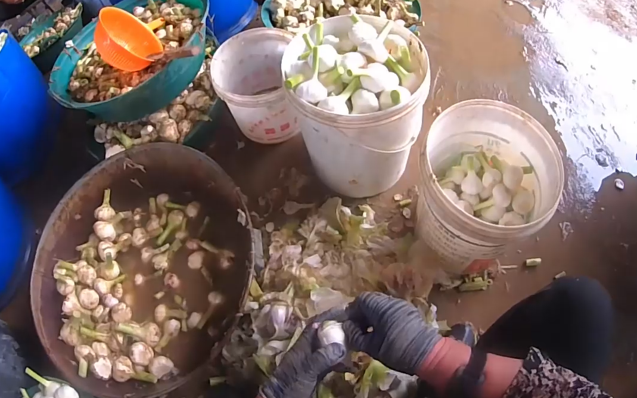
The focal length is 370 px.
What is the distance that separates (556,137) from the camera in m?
0.929

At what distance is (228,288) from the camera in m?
0.811

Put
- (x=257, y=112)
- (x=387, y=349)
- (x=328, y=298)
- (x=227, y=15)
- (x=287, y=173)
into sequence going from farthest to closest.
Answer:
1. (x=227, y=15)
2. (x=287, y=173)
3. (x=257, y=112)
4. (x=328, y=298)
5. (x=387, y=349)

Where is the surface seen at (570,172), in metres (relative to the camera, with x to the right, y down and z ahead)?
(0.740, -0.063, 0.884)

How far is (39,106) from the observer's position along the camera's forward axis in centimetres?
102.2

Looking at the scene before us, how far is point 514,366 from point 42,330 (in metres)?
0.979

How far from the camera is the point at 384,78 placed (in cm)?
65.6

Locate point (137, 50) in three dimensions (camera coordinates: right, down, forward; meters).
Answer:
(-0.470, -0.389, 0.819)

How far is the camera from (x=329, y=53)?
0.681 meters

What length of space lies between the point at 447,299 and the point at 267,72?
0.824 meters

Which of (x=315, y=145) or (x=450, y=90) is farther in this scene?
(x=450, y=90)

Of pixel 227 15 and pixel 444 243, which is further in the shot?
pixel 227 15

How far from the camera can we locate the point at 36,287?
74.2 centimetres

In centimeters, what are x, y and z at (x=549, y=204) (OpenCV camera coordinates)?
(44.8, 1.7, 60.7)

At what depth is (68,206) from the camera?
84.7 cm

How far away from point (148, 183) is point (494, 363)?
0.923 metres

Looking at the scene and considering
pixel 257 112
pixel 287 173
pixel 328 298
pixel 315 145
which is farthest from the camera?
pixel 287 173

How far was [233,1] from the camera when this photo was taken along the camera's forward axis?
120.4cm

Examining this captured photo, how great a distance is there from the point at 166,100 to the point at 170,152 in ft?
0.459

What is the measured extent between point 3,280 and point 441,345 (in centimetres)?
136.9

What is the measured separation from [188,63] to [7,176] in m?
0.843

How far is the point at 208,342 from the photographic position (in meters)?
0.769

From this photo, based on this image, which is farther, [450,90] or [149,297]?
[450,90]
